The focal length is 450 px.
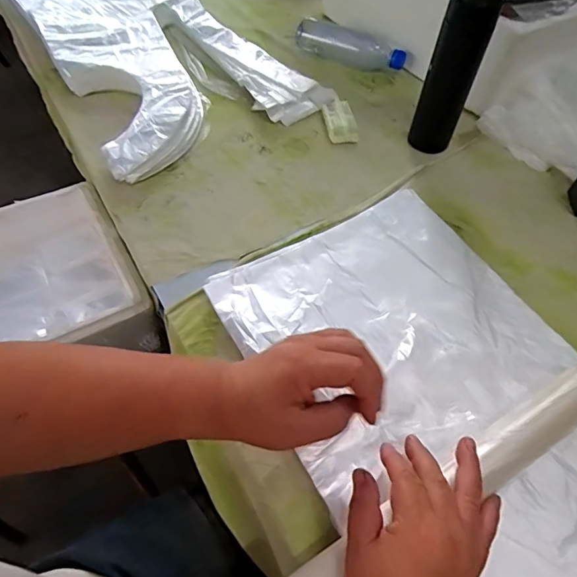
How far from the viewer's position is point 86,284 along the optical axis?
2.180 ft

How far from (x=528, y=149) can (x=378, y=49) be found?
33.4cm

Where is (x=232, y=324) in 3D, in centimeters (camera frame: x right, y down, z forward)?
(-6.0, 3.7, 48.8)

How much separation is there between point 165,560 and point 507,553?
31.5 cm

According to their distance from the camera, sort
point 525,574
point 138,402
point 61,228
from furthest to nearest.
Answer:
point 61,228 → point 525,574 → point 138,402

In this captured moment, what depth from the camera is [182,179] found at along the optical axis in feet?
2.133

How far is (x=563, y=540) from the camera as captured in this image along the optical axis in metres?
0.391

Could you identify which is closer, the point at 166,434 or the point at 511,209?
the point at 166,434

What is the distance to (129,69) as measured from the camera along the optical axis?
0.725 meters

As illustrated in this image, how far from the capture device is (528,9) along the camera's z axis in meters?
0.882

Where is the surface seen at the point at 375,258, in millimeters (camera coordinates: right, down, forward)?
(105, -38, 550)

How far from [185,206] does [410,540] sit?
0.463 meters

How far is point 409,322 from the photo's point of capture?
48.4 cm

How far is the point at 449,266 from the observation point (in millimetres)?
540

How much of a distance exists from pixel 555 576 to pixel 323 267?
1.131 ft

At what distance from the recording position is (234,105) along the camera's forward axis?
0.752 meters

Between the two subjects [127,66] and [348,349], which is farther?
[127,66]

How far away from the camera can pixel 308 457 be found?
42.2cm

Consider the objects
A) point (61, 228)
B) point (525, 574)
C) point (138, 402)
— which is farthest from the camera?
point (61, 228)

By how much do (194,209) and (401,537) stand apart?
0.449 m

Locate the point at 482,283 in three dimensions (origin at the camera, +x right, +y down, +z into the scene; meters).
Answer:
(0.224, -0.007, 0.525)

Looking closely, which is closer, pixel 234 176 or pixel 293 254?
pixel 293 254

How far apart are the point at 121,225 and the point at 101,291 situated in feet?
0.369
